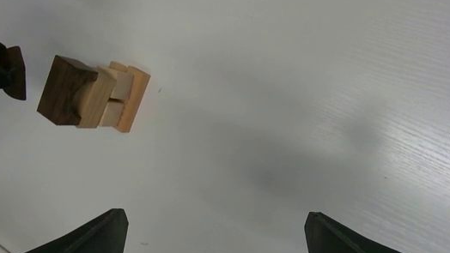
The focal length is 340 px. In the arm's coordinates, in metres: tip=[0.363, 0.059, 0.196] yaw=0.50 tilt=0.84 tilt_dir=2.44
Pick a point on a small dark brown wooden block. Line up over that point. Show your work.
Small dark brown wooden block: pixel (70, 75)
Where the gripper would land: (293, 175)
Error right in the picture ~ -0.186 m
Error up in the picture ~ 0.096 m
Picture right, in the arm's axes = (cos(yaw), sin(yaw)) = (cos(0.50), sin(0.50)) = (0.878, 0.479)
Picture up, in the arm's axes = (-sin(yaw), cos(yaw)) = (-0.479, 0.878)
Move = error right * picture right + error up * picture up = -0.186 * (0.878, 0.479) + 0.096 * (-0.479, 0.878) = (-0.209, -0.005) m
New position = tip + move = (0.363, 0.059) + (-0.209, -0.005) = (0.154, 0.054) m
Length of the move = sqrt((-0.209)**2 + (-0.005)**2) = 0.209 m
Lined up before moving (within 0.02 m)? 0.209 >= 0.02, so no
